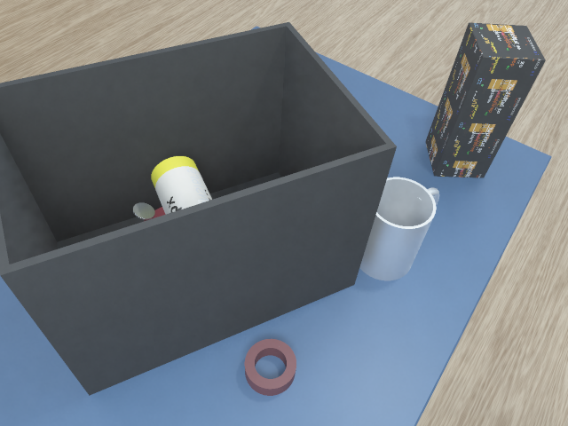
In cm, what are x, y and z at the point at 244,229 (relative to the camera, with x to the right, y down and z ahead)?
(-3.1, 1.3, 39.9)

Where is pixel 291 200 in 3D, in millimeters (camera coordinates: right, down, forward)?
(6, -10, 398)

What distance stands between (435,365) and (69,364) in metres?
0.355

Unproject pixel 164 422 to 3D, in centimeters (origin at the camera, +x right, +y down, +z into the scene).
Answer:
(-11.3, 19.8, 47.6)

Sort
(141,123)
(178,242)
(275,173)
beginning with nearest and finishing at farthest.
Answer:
(178,242) < (141,123) < (275,173)

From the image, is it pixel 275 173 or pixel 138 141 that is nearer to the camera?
pixel 138 141

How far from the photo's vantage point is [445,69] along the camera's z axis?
6.902ft

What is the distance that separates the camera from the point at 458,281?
58.9 centimetres

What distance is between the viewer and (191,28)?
86.48 inches

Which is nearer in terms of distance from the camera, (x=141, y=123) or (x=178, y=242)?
(x=178, y=242)

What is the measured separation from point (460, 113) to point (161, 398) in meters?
0.464

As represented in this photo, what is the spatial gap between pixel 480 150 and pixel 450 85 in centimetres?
9.4

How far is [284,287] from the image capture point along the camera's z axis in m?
0.506

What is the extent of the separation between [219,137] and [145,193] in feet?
0.364

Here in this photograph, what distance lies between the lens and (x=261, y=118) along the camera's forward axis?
59.3 centimetres

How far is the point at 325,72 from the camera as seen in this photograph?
0.468 meters

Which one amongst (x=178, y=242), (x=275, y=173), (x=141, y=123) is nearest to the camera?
(x=178, y=242)

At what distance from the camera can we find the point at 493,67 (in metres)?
0.555

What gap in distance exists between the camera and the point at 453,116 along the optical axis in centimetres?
62.6

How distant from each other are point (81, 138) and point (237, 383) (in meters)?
0.290

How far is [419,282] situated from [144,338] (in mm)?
315

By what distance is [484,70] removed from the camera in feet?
1.835
